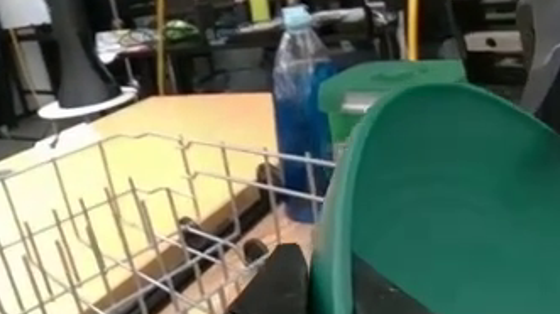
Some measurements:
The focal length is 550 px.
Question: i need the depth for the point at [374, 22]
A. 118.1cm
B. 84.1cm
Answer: A

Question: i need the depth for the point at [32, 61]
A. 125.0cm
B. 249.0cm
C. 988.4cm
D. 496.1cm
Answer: D

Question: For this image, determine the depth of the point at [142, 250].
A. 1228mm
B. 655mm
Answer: B

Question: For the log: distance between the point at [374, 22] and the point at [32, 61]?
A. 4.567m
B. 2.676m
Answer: A

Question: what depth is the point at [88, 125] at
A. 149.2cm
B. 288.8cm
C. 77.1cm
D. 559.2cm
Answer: A

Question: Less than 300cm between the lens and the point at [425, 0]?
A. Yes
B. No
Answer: A

